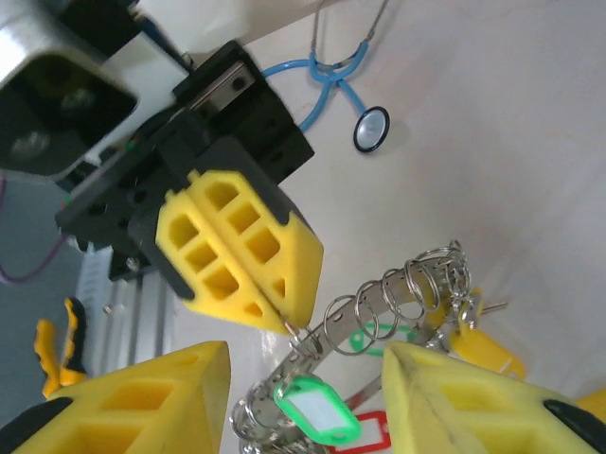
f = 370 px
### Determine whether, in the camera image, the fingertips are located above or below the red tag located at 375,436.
In the camera image, the fingertips are above the red tag located at 375,436.

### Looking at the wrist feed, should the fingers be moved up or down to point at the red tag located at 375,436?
That's a move down.

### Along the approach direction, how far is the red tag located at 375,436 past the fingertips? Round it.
Approximately 3 inches.

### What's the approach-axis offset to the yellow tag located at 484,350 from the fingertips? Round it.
Approx. 4 inches.

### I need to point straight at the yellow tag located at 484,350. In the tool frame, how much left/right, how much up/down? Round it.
Go 5 inches to the right and 4 inches down.

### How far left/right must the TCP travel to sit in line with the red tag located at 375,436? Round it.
My estimate is 2 inches to the right.

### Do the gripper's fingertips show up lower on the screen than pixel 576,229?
Yes.

